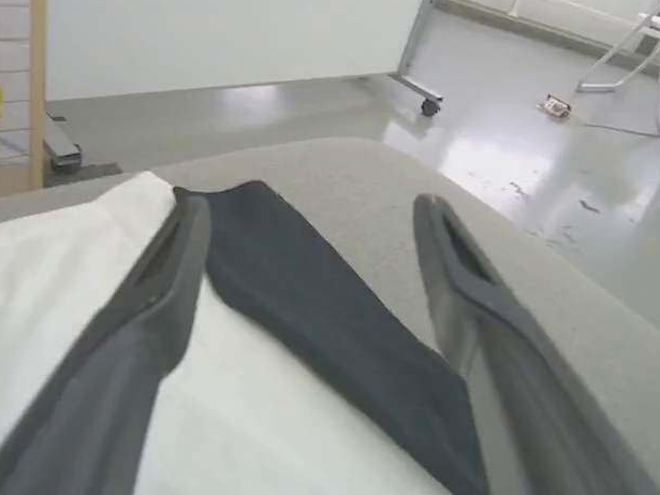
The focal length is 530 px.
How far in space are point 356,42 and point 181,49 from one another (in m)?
0.56

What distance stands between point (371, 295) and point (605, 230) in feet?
4.35

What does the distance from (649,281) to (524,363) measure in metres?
1.49

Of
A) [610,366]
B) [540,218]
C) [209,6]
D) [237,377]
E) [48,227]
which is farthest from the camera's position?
[540,218]

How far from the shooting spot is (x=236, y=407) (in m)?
0.28

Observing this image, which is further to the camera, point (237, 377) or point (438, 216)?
point (237, 377)

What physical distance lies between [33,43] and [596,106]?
7.700ft

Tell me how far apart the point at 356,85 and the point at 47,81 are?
1.05 meters

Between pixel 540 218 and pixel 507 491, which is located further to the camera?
pixel 540 218

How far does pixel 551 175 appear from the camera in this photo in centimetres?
163.9

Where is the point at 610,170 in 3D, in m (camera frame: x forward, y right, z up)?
(1.816, 0.953, 0.267)

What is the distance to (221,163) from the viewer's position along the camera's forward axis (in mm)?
482

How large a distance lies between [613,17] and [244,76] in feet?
8.88

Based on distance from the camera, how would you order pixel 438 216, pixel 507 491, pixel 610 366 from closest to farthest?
pixel 507 491 → pixel 438 216 → pixel 610 366

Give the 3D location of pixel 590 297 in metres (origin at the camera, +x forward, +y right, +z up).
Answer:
(0.495, 0.234, -0.044)

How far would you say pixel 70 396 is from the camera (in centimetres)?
6.8

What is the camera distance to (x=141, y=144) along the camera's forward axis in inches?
43.14

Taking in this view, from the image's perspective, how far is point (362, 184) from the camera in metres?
0.52

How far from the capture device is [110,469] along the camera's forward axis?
0.07 meters

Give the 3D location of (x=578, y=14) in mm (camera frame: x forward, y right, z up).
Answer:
(2981, 1460, 1361)

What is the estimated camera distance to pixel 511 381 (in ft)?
0.24

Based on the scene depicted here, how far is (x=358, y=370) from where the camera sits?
30.8 centimetres

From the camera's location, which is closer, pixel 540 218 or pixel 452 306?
pixel 452 306
